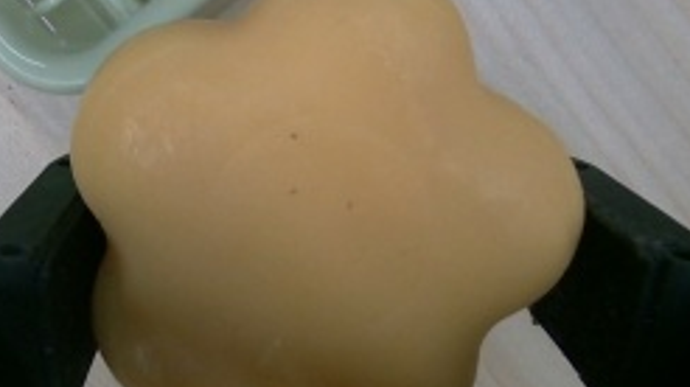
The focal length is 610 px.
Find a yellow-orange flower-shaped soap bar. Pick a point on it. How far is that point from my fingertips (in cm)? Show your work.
Where the fingertips would meet: at (308, 183), depth ≈ 11.2 cm
Yellow-orange flower-shaped soap bar: at (332, 197), depth ≈ 6.8 cm
Ahead = object depth - fingertip depth = 6.8 - 11.2 = -4.4 cm
Right of the fingertips ≈ -0.1 cm
Down from the fingertips ≈ -0.1 cm
Distance = √(ahead² + right² + down²) = √((-4.4)² + (-0.1)² + (-0.1)²) = 4.4 cm
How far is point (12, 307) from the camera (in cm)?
6.7
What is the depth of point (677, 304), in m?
0.07
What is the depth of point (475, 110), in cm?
7.1
